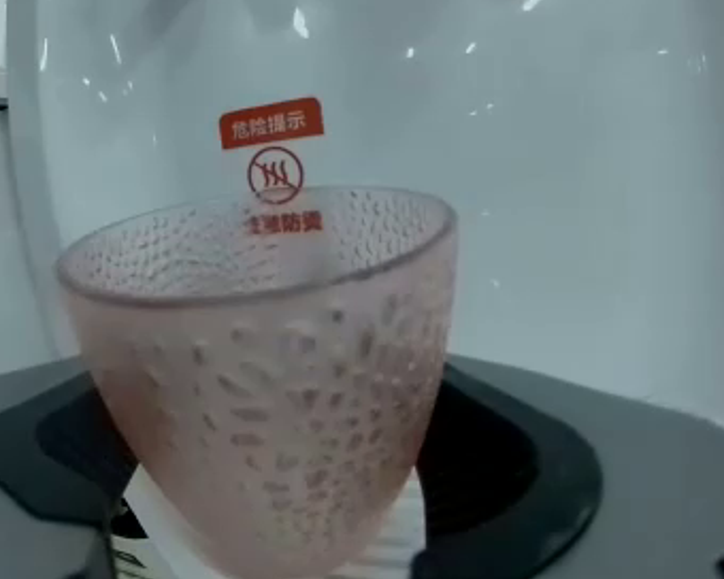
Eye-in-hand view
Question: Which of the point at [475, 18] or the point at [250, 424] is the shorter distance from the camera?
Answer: the point at [250, 424]

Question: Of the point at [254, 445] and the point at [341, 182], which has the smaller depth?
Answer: the point at [254, 445]

